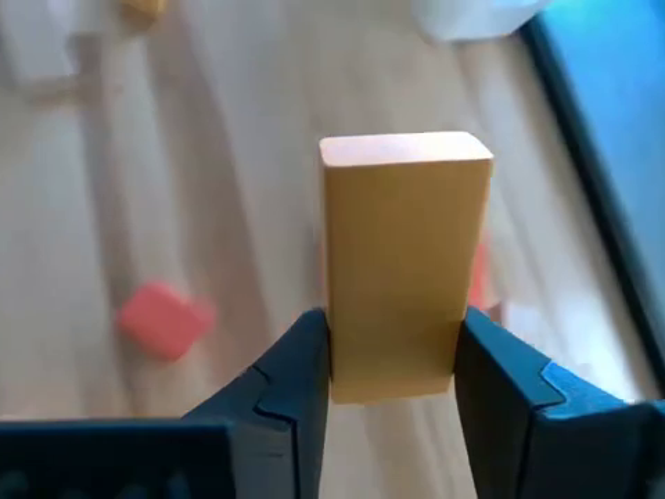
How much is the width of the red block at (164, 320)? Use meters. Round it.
The red block at (164, 320): about 0.04 metres.
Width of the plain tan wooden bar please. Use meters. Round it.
I'd put it at 0.03 metres.
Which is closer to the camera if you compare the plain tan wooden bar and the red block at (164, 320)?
the plain tan wooden bar
